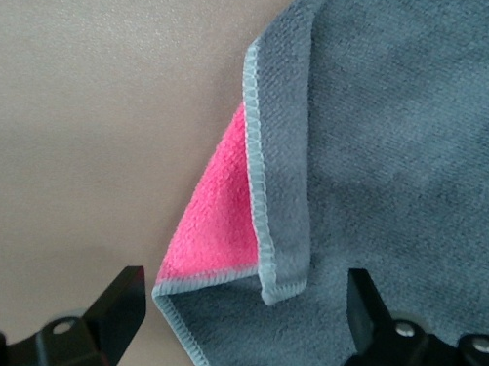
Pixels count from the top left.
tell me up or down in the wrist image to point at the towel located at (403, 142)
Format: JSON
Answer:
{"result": "up"}
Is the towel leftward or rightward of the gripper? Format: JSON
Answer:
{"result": "right"}
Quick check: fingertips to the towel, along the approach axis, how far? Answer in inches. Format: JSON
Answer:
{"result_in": 0.3}
